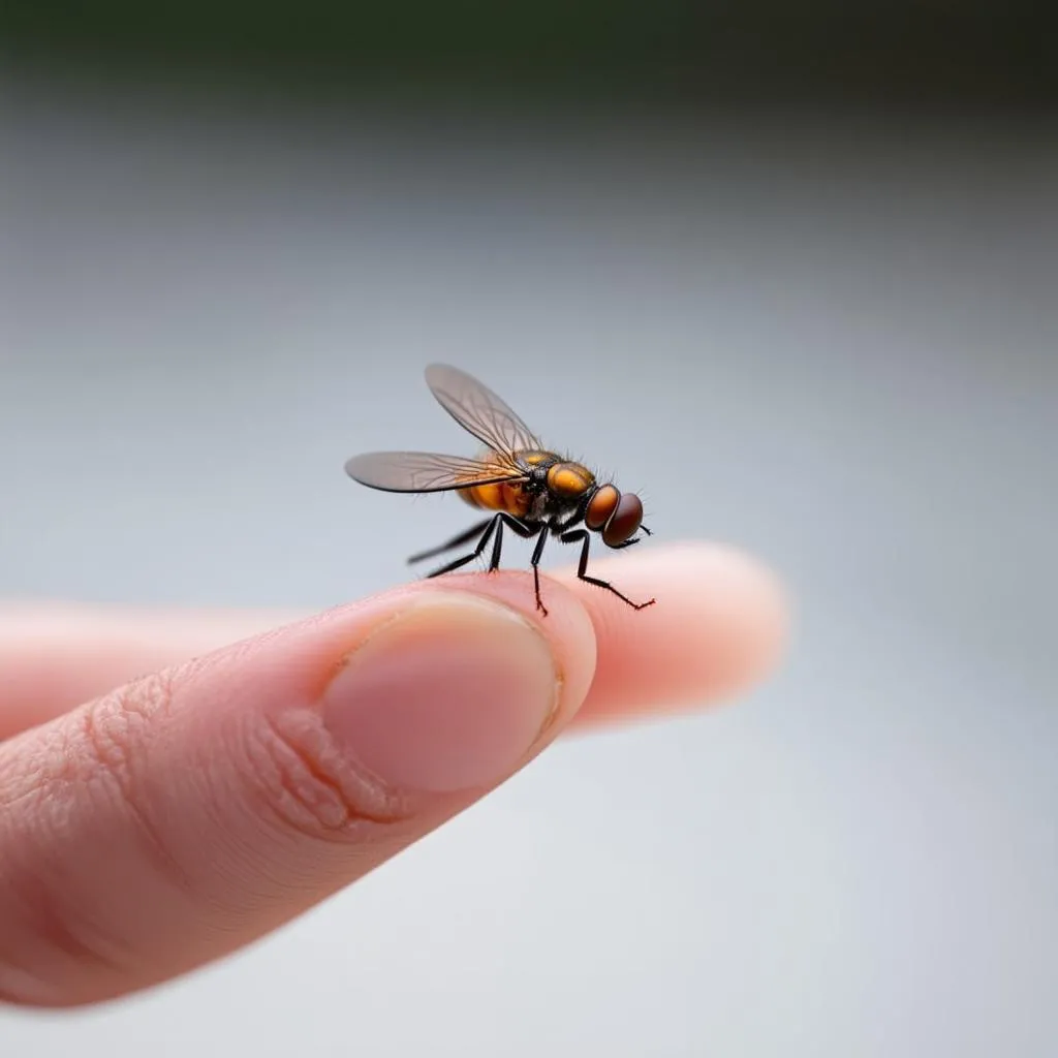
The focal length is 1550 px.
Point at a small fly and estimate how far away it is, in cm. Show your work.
Position in the image: (508, 485)
Edges: (353, 457), (654, 601)
Apparent span = √((654 − 353)² + (601 − 457)²) = 334 px
True span ≈ 1.5 cm
Distance = focal length × true span ÷ apparent span = 1550 × 1.5 ÷ 334 = 7.0 cm
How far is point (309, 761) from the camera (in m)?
0.055
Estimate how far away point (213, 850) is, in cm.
5.6
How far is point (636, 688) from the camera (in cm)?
8.1
